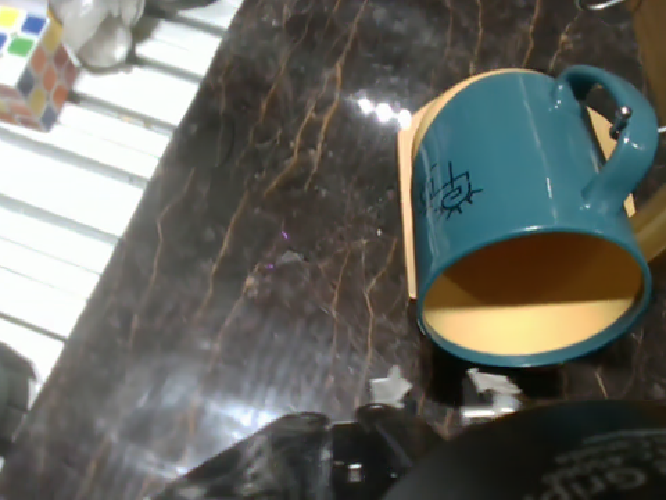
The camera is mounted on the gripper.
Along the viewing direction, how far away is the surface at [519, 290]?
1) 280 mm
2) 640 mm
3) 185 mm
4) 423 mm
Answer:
1
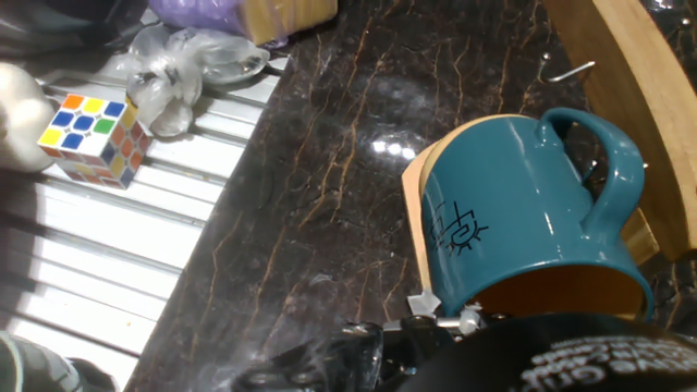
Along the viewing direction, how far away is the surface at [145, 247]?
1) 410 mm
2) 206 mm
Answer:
1
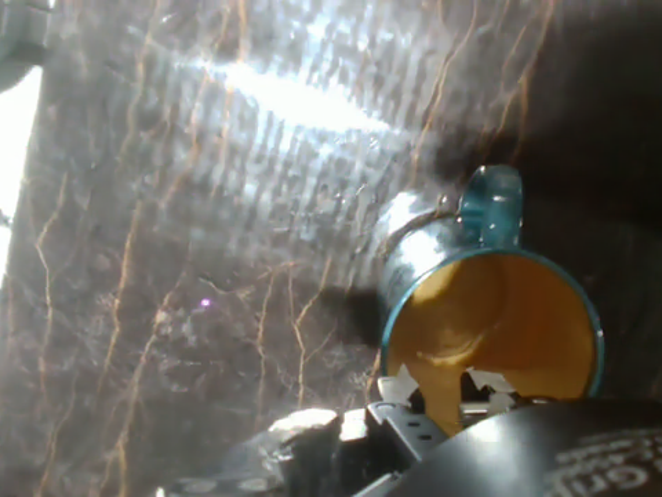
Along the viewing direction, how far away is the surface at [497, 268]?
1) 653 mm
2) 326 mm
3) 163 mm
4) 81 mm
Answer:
2
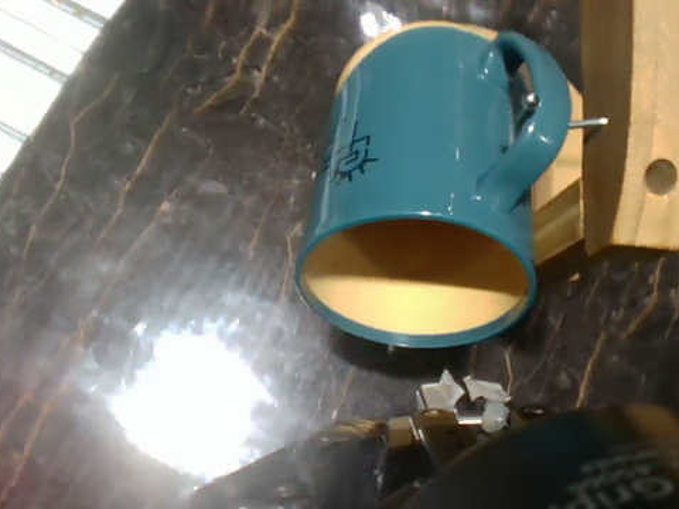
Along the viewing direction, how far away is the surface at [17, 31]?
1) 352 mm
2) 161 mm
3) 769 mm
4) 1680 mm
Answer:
1
